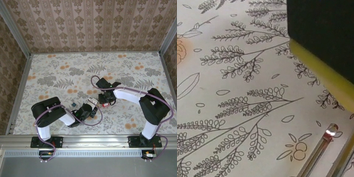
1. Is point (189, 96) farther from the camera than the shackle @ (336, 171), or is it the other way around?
point (189, 96)
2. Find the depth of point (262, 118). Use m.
around 0.118 m
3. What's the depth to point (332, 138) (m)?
around 0.111 m
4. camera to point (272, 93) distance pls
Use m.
around 0.127 m
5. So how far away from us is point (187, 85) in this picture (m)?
around 0.133 m
